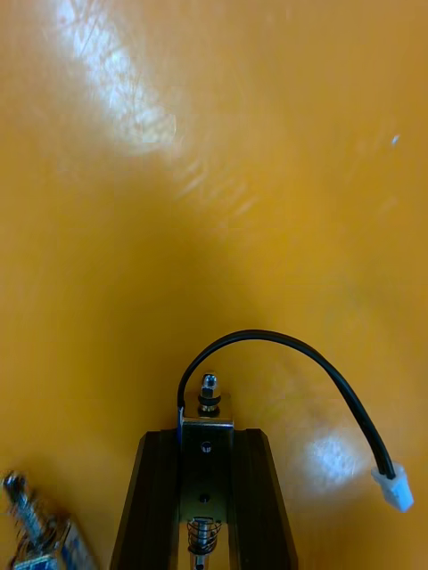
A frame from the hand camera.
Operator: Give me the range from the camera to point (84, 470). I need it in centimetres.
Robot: 10.6 centimetres
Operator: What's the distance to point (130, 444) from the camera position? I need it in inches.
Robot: 4.2 inches
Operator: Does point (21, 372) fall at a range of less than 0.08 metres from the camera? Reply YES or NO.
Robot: NO
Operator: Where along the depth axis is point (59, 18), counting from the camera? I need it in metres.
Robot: 0.083 metres
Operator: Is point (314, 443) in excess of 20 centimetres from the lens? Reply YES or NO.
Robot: NO
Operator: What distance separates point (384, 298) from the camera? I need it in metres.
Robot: 0.108 metres
